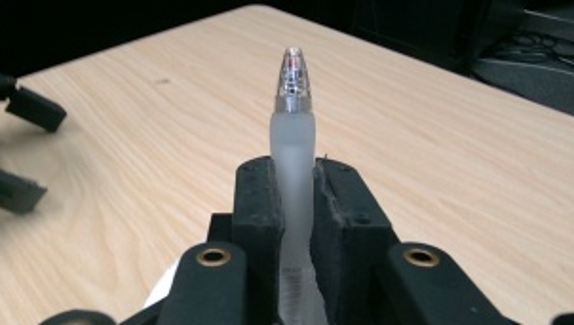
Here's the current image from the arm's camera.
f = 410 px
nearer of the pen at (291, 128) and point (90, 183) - The pen at (291, 128)
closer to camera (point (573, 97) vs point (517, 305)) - Point (517, 305)
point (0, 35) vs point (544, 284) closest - Point (544, 284)
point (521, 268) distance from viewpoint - 24 centimetres
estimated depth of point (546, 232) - 26 centimetres
